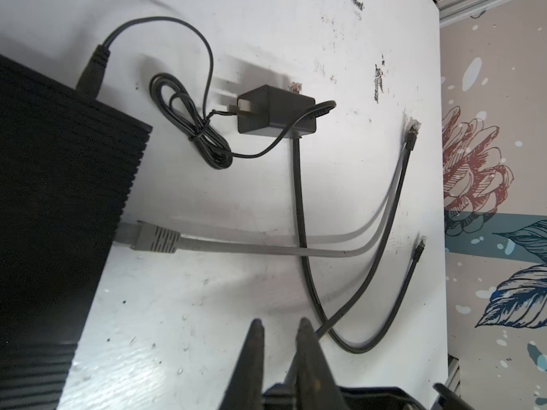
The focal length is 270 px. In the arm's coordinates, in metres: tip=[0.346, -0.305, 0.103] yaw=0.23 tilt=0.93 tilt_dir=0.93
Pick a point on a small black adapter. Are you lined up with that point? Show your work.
Small black adapter: pixel (275, 114)
Going straight down, the gripper lands at: (166, 280)
Error right in the image ~ 0.051 m
Error up in the image ~ 0.094 m
Image right, in the arm's axes = (cos(yaw), sin(yaw)) = (cos(0.23), sin(0.23)) = (0.974, 0.228)
Image up, in the arm's axes = (-sin(yaw), cos(yaw)) = (-0.228, 0.974)
Move = error right * image right + error up * image up = 0.051 * (0.974, 0.228) + 0.094 * (-0.228, 0.974) = (0.028, 0.103) m
Goal = tip + move = (0.346, -0.305) + (0.028, 0.103) = (0.374, -0.202) m
Length of the move = sqrt(0.028**2 + 0.103**2) = 0.107 m
Lined up (within 0.02 m)? 0.107 >= 0.02, so no
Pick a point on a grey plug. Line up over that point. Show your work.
Grey plug: pixel (154, 240)
Going straight down, the gripper lands at: (166, 280)
Error right in the image ~ -0.014 m
Error up in the image ~ 0.024 m
Image right, in the arm's axes = (cos(yaw), sin(yaw)) = (cos(0.23), sin(0.23)) = (0.974, 0.228)
Image up, in the arm's axes = (-sin(yaw), cos(yaw)) = (-0.228, 0.974)
Move = error right * image right + error up * image up = -0.014 * (0.974, 0.228) + 0.024 * (-0.228, 0.974) = (-0.019, 0.020) m
Goal = tip + move = (0.346, -0.305) + (-0.019, 0.020) = (0.327, -0.285) m
Length of the move = sqrt((-0.019)**2 + 0.020**2) = 0.028 m
Lined up before moving (within 0.02 m)? 0.028 >= 0.02, so no
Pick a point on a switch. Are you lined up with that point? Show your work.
Switch: pixel (2, 192)
Going straight down, the gripper lands at: (166, 280)
Error right in the image ~ -0.068 m
Error up in the image ~ 0.046 m
Image right, in the arm's axes = (cos(yaw), sin(yaw)) = (cos(0.23), sin(0.23)) = (0.974, 0.228)
Image up, in the arm's axes = (-sin(yaw), cos(yaw)) = (-0.228, 0.974)
Move = error right * image right + error up * image up = -0.068 * (0.974, 0.228) + 0.046 * (-0.228, 0.974) = (-0.077, 0.029) m
Goal = tip + move = (0.346, -0.305) + (-0.077, 0.029) = (0.269, -0.276) m
Length of the move = sqrt((-0.077)**2 + 0.029**2) = 0.082 m
Lined up (within 0.02 m)? 0.082 >= 0.02, so no
